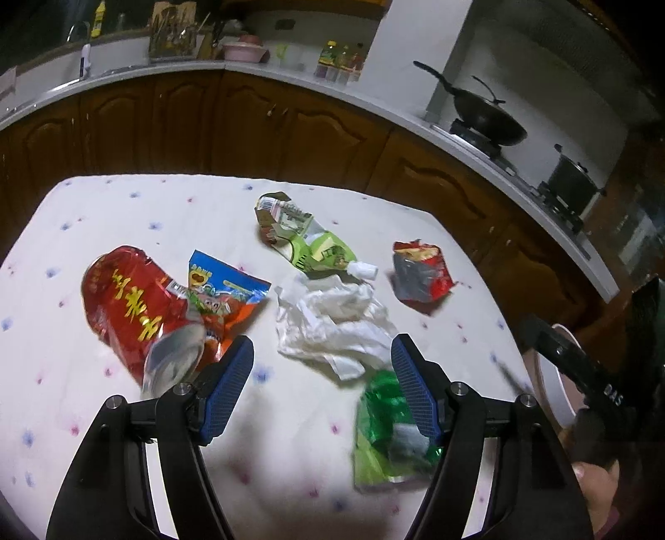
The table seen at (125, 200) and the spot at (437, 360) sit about 15.9 in from each other.
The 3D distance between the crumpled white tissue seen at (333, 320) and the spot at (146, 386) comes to 4.9 in.
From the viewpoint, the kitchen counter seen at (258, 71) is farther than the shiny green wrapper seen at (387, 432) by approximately 26.9 in.
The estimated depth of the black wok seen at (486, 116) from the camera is 24.9 in.
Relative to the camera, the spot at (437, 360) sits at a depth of 8.8 in.
